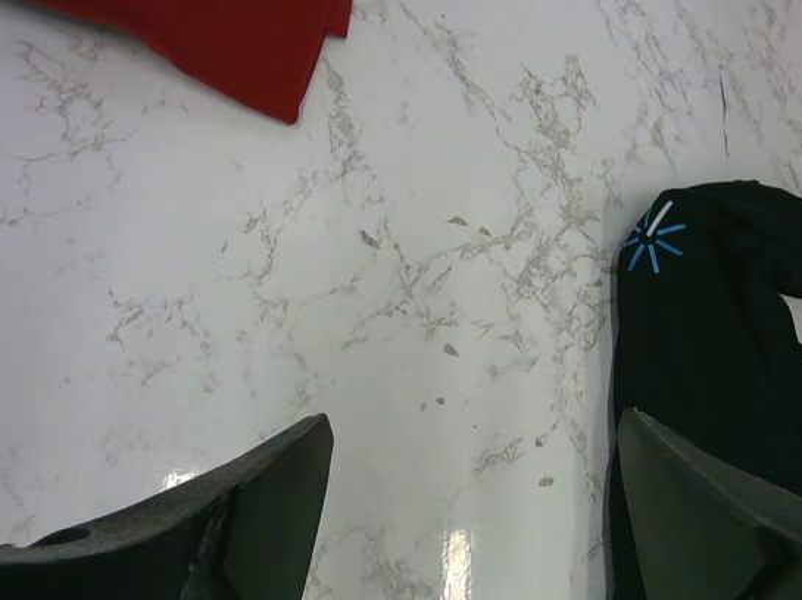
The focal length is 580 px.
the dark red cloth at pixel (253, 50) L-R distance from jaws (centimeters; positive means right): -13.6
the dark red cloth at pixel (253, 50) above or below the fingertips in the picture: above
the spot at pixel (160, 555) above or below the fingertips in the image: below
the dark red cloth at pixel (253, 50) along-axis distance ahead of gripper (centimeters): 28.7
